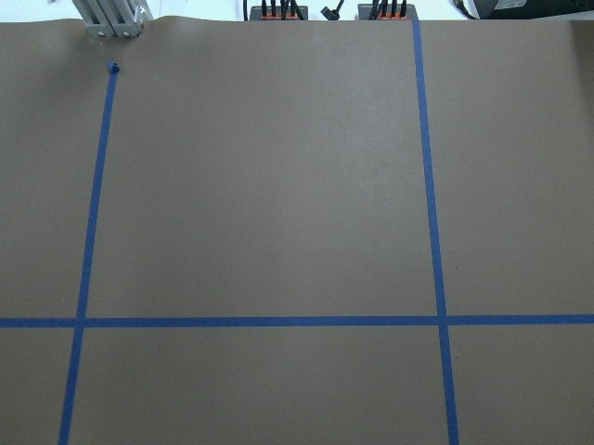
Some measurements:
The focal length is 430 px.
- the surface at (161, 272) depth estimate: 19.1 in.
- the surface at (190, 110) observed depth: 21.5 in.
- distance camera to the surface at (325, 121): 21.3 in.
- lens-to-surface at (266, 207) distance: 20.0 in.
